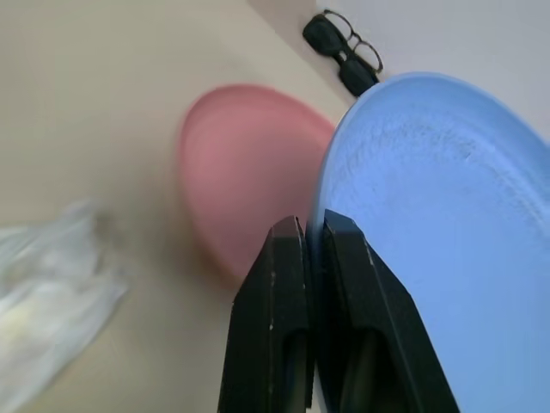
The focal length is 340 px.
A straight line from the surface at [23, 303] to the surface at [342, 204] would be 13 cm long.
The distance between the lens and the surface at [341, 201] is 12 cm.
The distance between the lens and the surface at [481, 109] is 17 cm.
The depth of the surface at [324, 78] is 48 cm.
